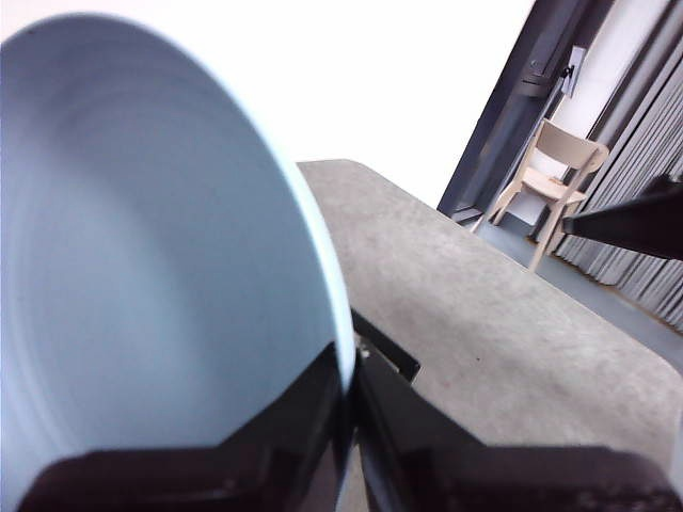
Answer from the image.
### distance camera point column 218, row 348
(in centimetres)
16.8 centimeters

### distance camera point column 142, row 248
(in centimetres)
17.4 centimeters

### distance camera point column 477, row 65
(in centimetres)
137.7 centimeters

